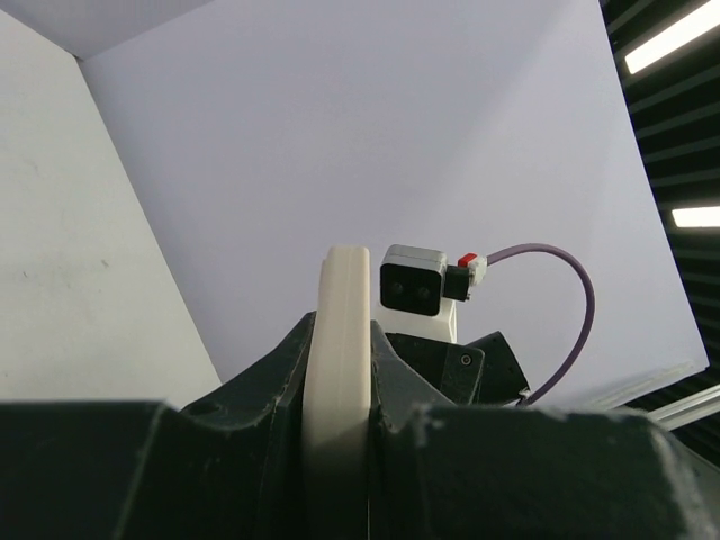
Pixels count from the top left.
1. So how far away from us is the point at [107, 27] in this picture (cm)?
74.8
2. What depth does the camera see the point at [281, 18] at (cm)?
79.7
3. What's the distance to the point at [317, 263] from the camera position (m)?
0.845
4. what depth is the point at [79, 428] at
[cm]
3.3
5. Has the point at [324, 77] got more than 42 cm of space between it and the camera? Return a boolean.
true
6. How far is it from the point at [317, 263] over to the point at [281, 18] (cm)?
45.1
